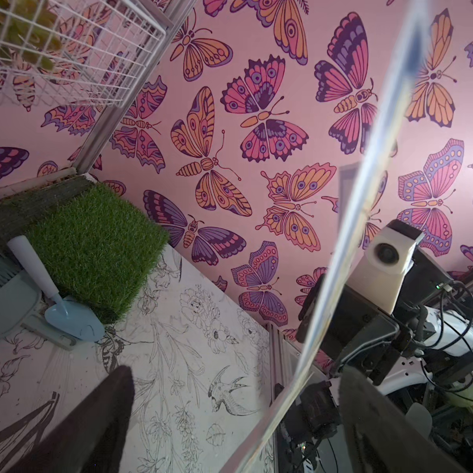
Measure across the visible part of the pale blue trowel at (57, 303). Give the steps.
Physical span ≈ 17.7 cm
Opposite edges: (13, 253), (92, 341)
Span in pixels = sqrt((92 - 13)^2 + (341 - 253)^2) = 118 px
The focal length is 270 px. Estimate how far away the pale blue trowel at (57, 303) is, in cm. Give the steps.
Depth = focal length * physical span / span in pixels = 270 * 17.7 / 118 = 40.5 cm
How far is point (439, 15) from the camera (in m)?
0.576
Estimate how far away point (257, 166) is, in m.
0.717
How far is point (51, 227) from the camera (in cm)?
49.8
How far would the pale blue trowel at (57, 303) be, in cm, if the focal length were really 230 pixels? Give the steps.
Depth = focal length * physical span / span in pixels = 230 * 17.7 / 118 = 34.5 cm
